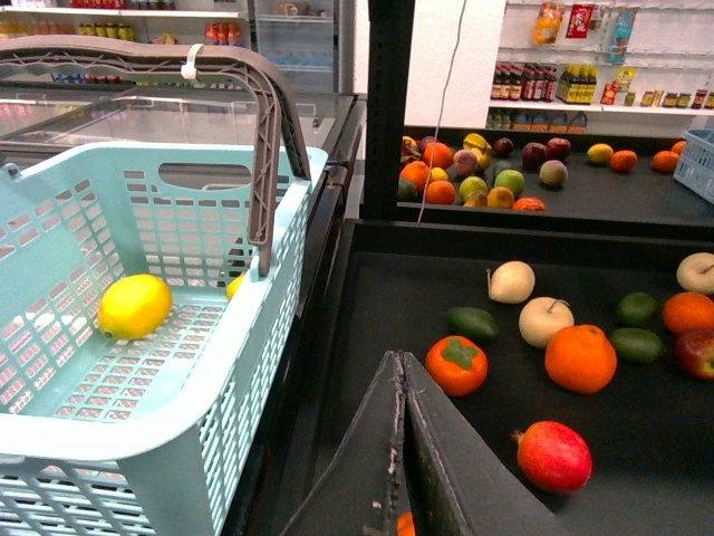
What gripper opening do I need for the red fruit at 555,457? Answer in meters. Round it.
Best guess: 0.08 m.

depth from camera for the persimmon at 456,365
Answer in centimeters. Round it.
62 cm from the camera.

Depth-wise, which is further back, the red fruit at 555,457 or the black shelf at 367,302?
The black shelf, I'd say.

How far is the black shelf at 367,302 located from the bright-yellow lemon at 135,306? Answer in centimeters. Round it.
I'd say 44 cm.

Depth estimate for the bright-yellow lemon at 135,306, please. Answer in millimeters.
Maybe 464 mm.

